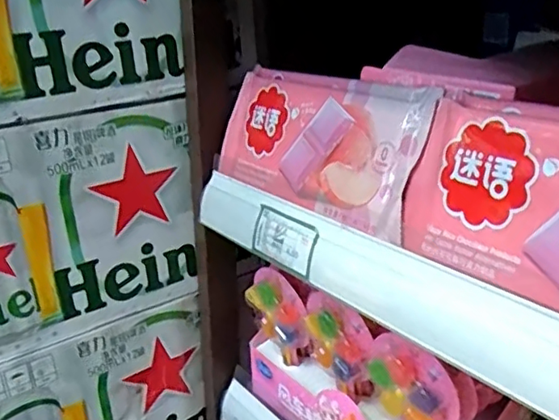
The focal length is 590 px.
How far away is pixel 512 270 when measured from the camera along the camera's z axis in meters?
0.275

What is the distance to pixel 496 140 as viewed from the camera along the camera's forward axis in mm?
283

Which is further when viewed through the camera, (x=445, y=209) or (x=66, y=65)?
(x=66, y=65)

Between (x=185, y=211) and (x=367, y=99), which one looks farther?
(x=185, y=211)

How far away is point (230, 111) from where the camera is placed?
48.5 cm

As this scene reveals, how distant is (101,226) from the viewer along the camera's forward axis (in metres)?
0.465

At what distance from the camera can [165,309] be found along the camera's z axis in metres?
0.520

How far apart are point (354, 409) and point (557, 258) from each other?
21.3 cm

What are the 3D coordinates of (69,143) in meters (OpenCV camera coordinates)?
(-0.155, -0.049, 0.438)

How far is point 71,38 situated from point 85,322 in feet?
0.725

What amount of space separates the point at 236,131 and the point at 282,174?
0.257 feet

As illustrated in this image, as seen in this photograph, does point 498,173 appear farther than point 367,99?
No

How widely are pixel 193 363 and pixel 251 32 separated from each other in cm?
30.4

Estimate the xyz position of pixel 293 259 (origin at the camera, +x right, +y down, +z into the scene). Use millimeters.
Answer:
(9, 33, 389)

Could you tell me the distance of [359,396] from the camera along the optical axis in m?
0.447

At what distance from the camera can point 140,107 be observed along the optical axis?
479 millimetres

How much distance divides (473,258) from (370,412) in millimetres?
193

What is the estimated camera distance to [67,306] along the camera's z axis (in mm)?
466

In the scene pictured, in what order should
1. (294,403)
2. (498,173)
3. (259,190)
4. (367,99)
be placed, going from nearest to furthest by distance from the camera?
(498,173)
(367,99)
(259,190)
(294,403)

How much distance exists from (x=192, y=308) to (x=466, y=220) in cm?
30.8

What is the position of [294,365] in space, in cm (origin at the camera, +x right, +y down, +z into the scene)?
(1.2, 13.0, 49.3)

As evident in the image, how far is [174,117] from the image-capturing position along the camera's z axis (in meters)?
0.491

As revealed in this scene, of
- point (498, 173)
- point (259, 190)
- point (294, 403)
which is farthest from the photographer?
point (294, 403)
